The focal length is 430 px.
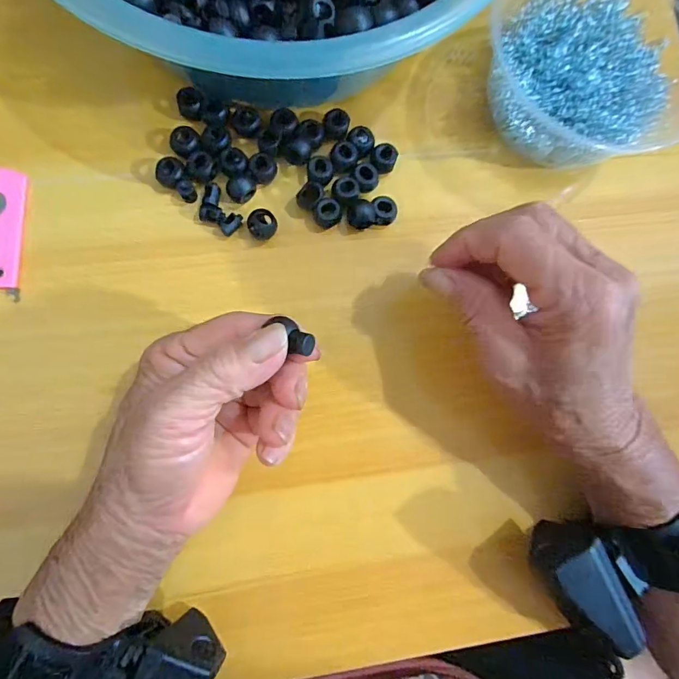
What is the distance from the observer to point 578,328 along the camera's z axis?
173 mm

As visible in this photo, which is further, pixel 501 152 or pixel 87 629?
pixel 501 152

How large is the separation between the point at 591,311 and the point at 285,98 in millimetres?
216

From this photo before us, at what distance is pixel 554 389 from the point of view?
18.9 cm

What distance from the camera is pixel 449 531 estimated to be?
0.838 ft

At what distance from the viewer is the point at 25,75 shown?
0.863 feet

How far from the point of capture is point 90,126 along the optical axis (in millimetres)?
264

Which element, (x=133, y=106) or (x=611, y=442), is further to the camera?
(x=133, y=106)

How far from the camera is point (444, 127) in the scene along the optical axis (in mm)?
289

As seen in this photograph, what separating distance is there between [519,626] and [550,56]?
0.346 m

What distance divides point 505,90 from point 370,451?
240 mm

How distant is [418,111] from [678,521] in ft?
0.909

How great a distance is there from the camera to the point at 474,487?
257 mm

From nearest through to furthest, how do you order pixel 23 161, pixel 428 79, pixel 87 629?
pixel 87 629, pixel 23 161, pixel 428 79

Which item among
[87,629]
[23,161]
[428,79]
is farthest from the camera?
[428,79]

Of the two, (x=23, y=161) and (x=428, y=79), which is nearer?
(x=23, y=161)

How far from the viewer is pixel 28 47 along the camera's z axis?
0.875ft

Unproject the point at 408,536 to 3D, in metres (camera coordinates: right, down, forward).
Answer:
(0.041, 0.116, 0.254)

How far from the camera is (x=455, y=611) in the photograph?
25.0cm

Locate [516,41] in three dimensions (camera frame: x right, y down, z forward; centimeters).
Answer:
(11.0, -18.5, 26.6)

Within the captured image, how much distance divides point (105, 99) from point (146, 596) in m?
0.285

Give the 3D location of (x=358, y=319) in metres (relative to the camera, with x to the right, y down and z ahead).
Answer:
(0.012, -0.012, 0.264)

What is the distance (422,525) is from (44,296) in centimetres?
26.0
